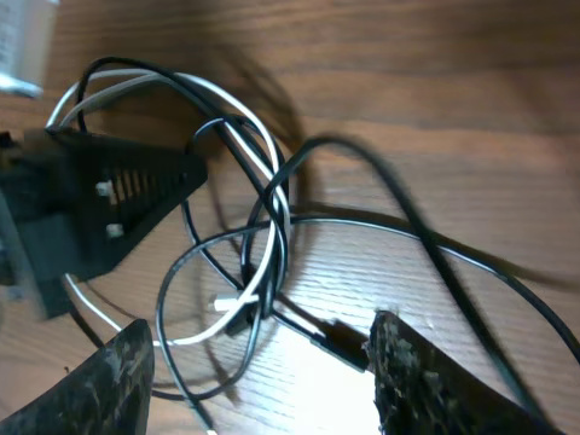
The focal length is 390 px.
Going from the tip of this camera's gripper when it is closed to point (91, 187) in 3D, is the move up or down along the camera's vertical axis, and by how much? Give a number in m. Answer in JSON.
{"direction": "up", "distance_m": 0.047}

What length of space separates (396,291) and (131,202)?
0.15m

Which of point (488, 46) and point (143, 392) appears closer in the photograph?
point (143, 392)

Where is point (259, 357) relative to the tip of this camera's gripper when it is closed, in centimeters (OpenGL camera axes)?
(-1.1, -5.5, -15.6)

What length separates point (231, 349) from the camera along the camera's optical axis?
0.26 m

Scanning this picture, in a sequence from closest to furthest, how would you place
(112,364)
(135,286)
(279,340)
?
1. (112,364)
2. (279,340)
3. (135,286)

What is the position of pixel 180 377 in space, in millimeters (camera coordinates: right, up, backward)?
(-76, -112, -267)

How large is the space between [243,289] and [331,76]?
13.4 centimetres

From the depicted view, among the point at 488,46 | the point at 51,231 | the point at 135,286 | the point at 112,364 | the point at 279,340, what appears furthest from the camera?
the point at 135,286

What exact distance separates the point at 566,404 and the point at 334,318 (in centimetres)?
11.4

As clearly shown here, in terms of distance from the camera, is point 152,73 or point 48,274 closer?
point 48,274

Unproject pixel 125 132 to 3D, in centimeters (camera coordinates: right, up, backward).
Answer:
(-11.4, 5.9, -26.2)

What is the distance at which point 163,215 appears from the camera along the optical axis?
0.20 metres

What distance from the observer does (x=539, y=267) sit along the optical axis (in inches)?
7.63

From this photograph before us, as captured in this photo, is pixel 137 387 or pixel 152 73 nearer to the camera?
pixel 137 387

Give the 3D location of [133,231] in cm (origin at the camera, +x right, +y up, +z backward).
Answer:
(-7.7, -0.7, -18.6)

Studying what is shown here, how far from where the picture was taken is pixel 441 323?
0.21m

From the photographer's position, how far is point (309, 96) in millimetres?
217

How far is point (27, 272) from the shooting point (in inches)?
5.50

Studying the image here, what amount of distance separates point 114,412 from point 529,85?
20.5cm

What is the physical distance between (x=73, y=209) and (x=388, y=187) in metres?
0.15

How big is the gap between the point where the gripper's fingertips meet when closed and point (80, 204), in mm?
107

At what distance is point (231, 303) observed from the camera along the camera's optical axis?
24.9 cm

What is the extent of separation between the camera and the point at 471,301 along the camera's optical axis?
0.673 feet

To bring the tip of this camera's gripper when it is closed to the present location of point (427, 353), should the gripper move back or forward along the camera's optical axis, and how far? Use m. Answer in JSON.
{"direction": "back", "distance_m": 0.019}

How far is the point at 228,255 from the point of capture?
0.25m

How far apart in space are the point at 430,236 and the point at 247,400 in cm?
15.9
